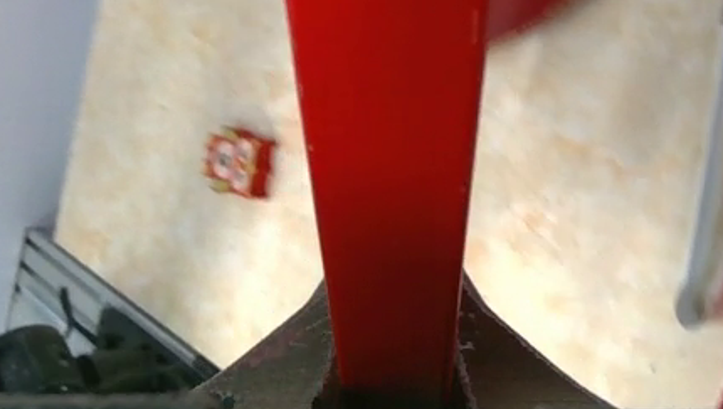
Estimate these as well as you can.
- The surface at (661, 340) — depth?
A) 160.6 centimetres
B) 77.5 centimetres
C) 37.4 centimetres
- C) 37.4 centimetres
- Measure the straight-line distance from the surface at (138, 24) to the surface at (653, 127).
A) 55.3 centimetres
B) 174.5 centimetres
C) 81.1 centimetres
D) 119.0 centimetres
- A) 55.3 centimetres
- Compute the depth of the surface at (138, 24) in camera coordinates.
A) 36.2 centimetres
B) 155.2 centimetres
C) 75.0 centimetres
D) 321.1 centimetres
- C) 75.0 centimetres
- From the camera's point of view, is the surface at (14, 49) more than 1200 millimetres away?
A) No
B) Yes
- A) No
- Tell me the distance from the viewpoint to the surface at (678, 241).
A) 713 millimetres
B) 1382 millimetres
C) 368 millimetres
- C) 368 millimetres
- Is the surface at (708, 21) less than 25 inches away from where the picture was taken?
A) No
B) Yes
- B) Yes
